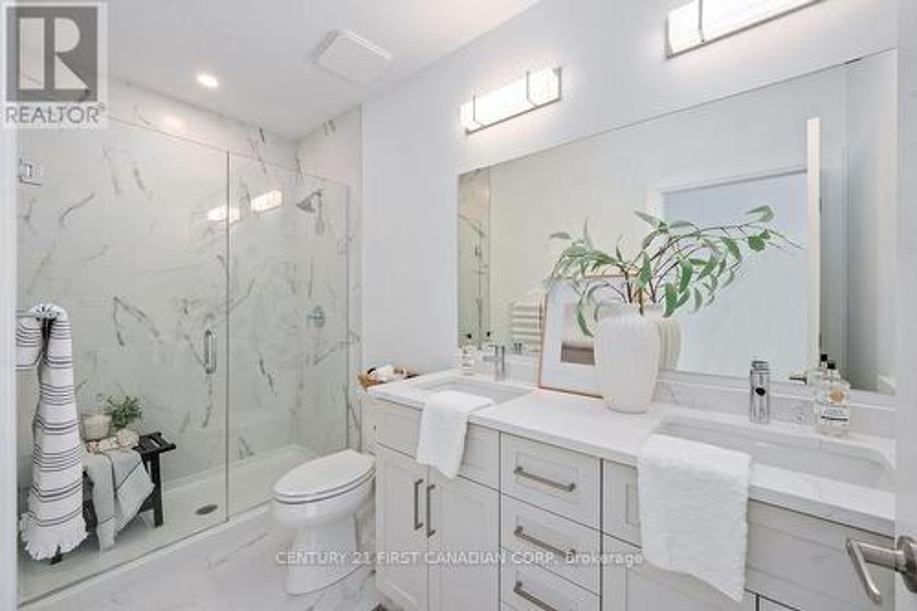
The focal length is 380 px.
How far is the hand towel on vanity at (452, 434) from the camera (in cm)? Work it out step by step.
Edge pixels: (464, 392), (428, 466)
Physical size ≈ 26.0 cm
Apparent size = √((464 - 428)² + (466 - 392)²) = 82 px
Depth = focal length × physical size / apparent size = 380 × 26.0 / 82 = 120.5 cm
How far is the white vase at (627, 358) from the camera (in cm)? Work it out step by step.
Edge pixels: (627, 304), (627, 413)
Physical size ≈ 33.4 cm
Apparent size = 413 - 304 = 109 px
Depth = focal length × physical size / apparent size = 380 × 33.4 / 109 = 116.4 cm
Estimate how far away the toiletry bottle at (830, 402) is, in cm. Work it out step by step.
Edge pixels: (832, 360), (832, 435)
Physical size ≈ 18.5 cm
Apparent size = 435 - 360 = 75 px
Depth = focal length × physical size / apparent size = 380 × 18.5 / 75 = 93.7 cm
